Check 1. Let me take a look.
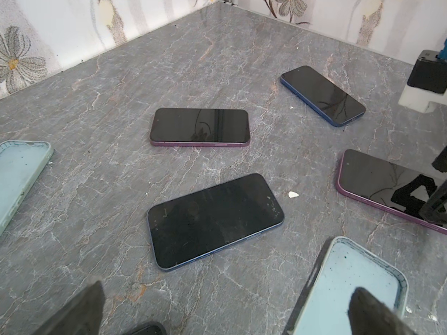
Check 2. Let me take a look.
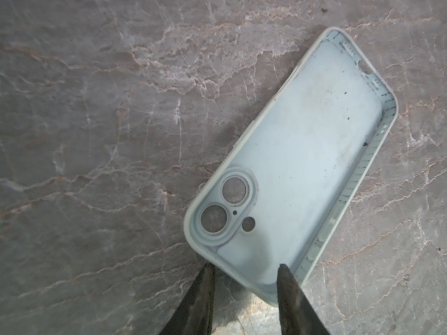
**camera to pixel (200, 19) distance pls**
10.5 centimetres.

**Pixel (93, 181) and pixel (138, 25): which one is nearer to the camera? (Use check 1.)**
Pixel (93, 181).

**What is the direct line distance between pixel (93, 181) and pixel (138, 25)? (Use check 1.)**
45.0 centimetres.

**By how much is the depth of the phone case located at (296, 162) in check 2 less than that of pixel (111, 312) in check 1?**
12.2 centimetres.

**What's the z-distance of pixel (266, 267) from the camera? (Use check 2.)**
10.6 centimetres.

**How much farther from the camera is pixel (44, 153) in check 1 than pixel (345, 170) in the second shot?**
22.4 centimetres.

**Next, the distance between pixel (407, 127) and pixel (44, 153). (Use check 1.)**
53.7 centimetres.

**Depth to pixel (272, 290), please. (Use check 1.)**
24.5 centimetres.

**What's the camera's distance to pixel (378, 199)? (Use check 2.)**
12.2 centimetres.

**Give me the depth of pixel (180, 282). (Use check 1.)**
25.0 centimetres.

